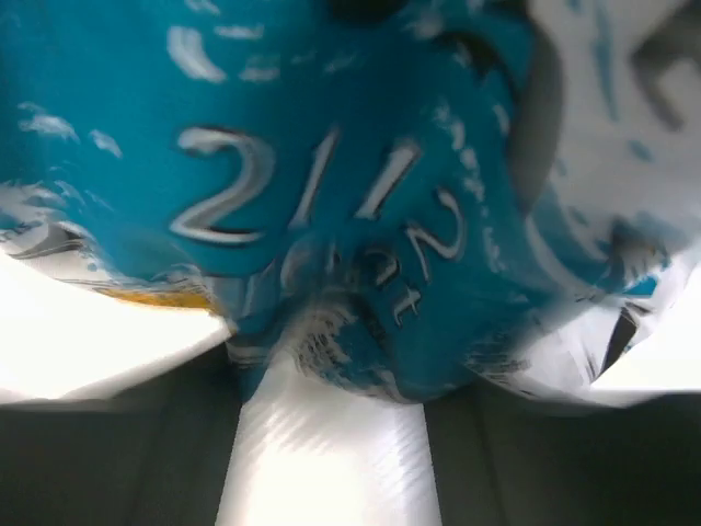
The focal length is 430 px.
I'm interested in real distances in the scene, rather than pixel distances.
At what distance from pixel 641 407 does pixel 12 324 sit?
21.5cm

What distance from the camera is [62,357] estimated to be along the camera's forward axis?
0.175 meters

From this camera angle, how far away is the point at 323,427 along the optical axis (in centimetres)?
16.5

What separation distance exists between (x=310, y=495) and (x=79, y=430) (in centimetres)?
14.3

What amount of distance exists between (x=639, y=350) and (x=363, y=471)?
0.387ft

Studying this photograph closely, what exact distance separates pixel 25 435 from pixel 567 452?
4.8 centimetres

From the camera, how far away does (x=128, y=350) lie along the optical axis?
6.84 inches

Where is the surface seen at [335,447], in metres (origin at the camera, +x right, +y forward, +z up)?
(-0.006, 0.166, -0.070)

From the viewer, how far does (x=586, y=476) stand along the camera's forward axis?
0.034 metres

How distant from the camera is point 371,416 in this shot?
0.163 meters

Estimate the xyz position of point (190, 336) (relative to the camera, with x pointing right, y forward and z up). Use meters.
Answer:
(-0.064, 0.171, -0.028)

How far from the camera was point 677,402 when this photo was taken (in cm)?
3.3

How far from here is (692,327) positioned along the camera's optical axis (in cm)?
16.9

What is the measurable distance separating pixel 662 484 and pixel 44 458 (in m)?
0.053

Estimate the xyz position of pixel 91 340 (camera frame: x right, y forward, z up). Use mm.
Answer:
(-106, 174, -30)

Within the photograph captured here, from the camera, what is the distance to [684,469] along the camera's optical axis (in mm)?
30

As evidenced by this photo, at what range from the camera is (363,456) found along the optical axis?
165 millimetres

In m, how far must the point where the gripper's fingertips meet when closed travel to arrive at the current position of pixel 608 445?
0.120
